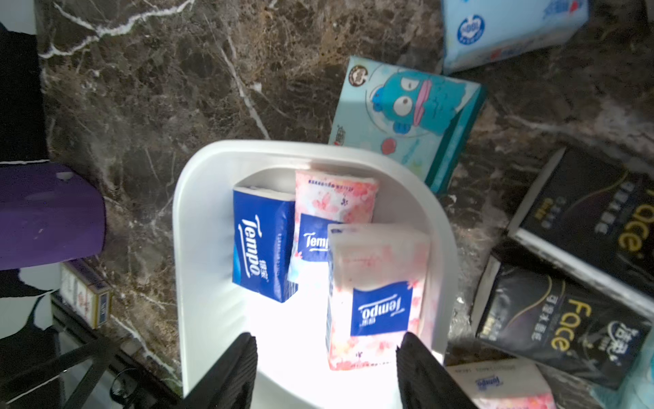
If you index the photo as a matrix with rows counted from the top, does the light blue pack seen at column 494, row 30 sit in an earlier row than the blue pocket tissue pack seen at column 264, row 209?
=> Yes
In the horizontal range covered by the light blue pack seen at column 494, row 30 and the pink-and-white pack seen at column 332, row 198, is the light blue pack seen at column 494, row 30 at the left or right end?
=> Right
In Hebrew reading order, which of the pink-and-white pack seen at column 332, row 198 or the light blue pack seen at column 494, row 30 would be read last?
=> The pink-and-white pack
